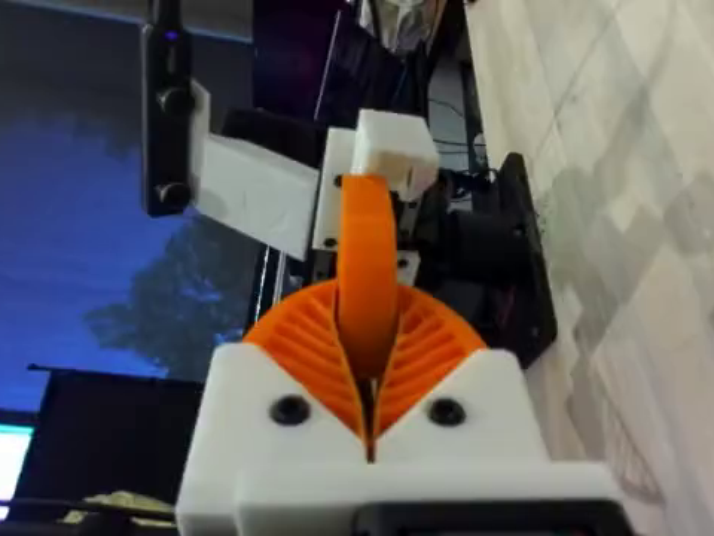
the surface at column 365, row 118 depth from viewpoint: 27 centimeters.
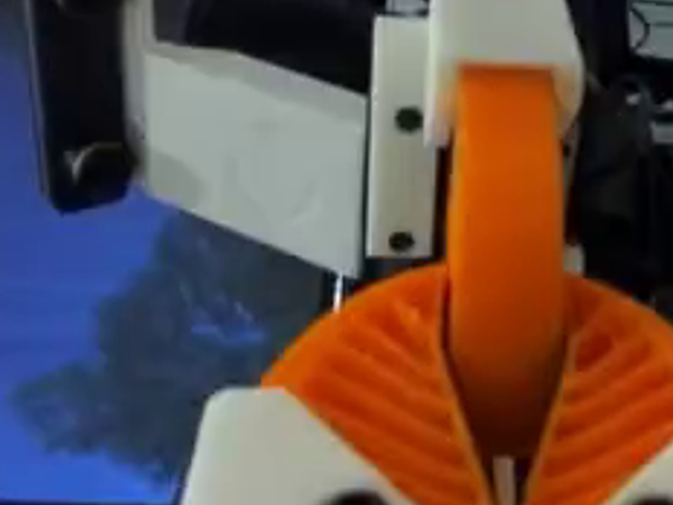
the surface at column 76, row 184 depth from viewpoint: 37 centimeters.
